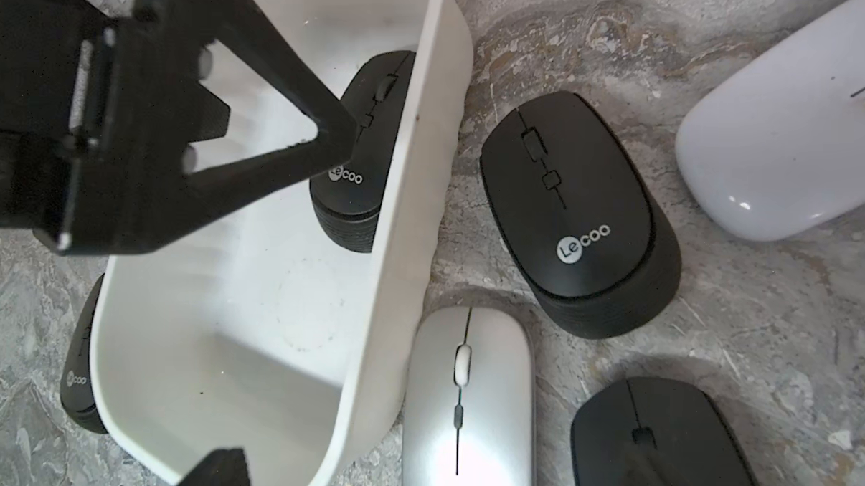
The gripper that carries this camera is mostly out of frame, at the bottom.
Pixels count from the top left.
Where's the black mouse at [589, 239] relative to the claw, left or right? Going by the photo, right.
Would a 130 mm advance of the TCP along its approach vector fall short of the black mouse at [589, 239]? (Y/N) N
